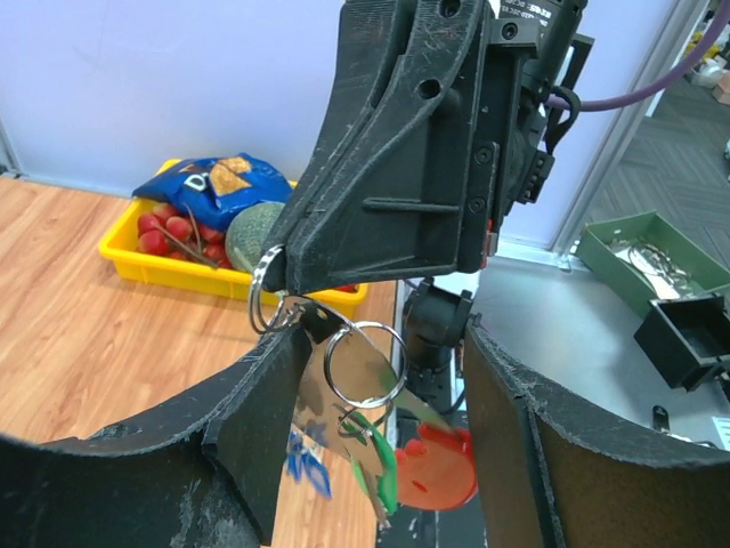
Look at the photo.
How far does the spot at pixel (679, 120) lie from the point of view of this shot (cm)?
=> Maybe 371.9 cm.
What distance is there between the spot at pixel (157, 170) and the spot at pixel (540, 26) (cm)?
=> About 78.5 cm.
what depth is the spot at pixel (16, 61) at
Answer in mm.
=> Roughly 783 mm from the viewpoint.
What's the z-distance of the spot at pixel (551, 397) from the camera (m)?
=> Roughly 0.093 m from the viewpoint.
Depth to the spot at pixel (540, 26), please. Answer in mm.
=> 185 mm from the camera.
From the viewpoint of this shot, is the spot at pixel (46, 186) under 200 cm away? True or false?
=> true
